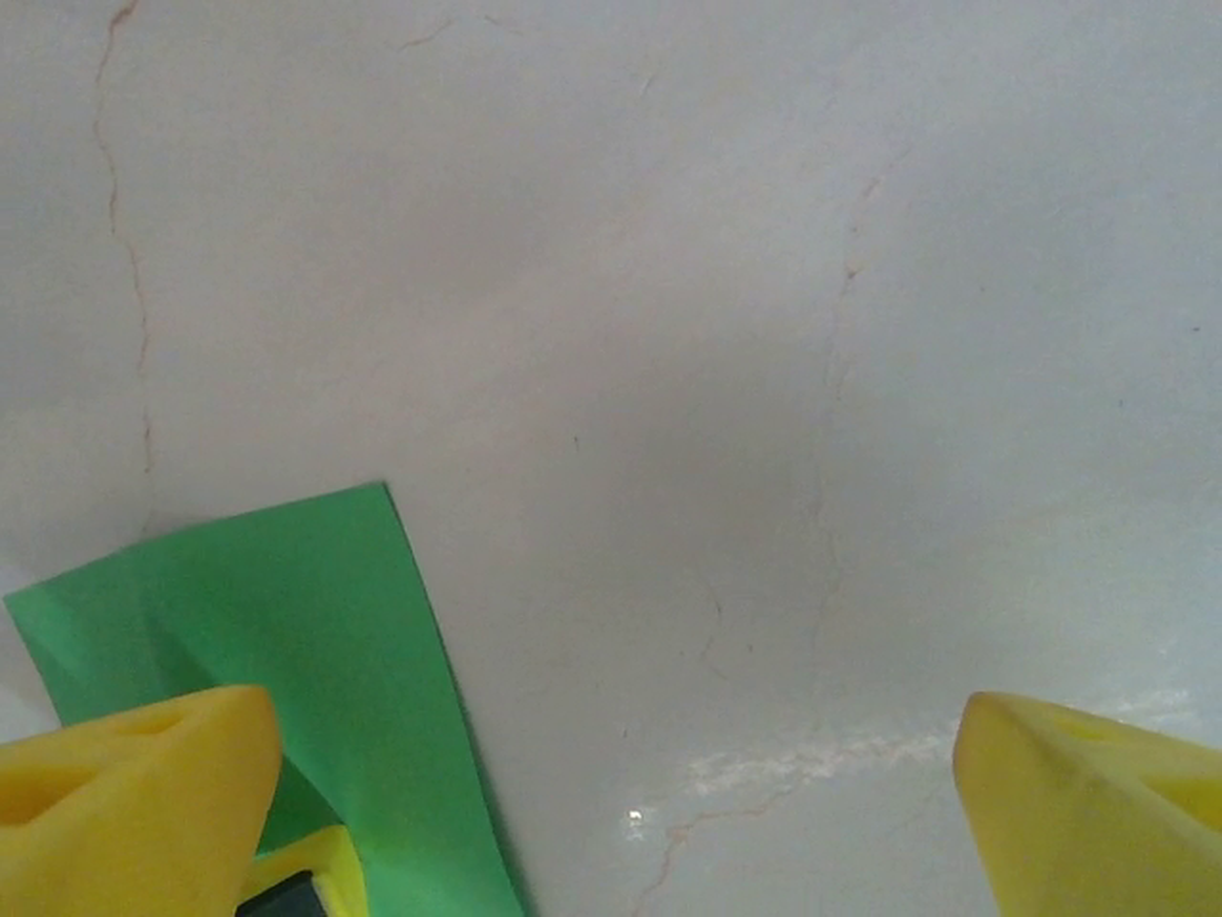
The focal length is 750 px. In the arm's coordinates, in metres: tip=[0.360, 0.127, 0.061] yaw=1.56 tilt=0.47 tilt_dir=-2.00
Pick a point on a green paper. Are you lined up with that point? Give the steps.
Green paper: pixel (298, 600)
Where the gripper would land: (728, 579)
Offset right in the picture: about -0.111 m
Offset up in the picture: about -0.028 m
Picture right, in the arm's axes = (cos(yaw), sin(yaw)) = (cos(1.56), sin(1.56)) = (0.011, 1.000)
Picture up, in the arm's axes = (-sin(yaw), cos(yaw)) = (-1.000, 0.011)
Move = offset right * picture right + offset up * picture up = -0.111 * (0.011, 1.000) + (-0.028) * (-1.000, 0.011) = (0.027, -0.111) m
New position = tip + move = (0.360, 0.127) + (0.027, -0.111) = (0.387, 0.016) m
Distance to move = sqrt(0.027^2 + (-0.111)^2) = 0.114 m
Lined up (within 0.02 m)? 0.114 >= 0.02, so no
